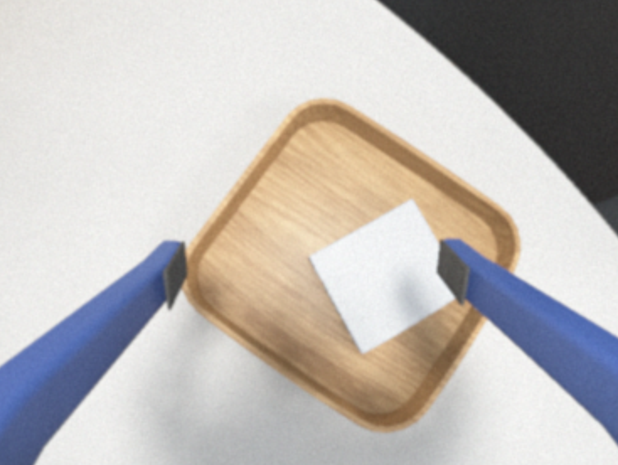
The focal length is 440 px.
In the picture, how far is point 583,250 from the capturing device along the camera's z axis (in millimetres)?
287

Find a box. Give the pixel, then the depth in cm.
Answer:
(383,277), 25.8 cm

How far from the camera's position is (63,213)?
0.29 meters

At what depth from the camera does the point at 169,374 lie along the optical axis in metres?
0.28

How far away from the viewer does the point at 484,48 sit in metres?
0.73

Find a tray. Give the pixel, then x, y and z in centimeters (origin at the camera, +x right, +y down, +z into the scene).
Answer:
(310, 209), at (0.1, -1.5, 28.8)

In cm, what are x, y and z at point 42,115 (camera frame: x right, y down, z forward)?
(-21.4, -8.9, 30.1)

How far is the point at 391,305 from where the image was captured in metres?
0.26

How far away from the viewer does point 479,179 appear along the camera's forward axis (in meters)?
0.29

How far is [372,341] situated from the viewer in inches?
9.95

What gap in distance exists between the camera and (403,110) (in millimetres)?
301
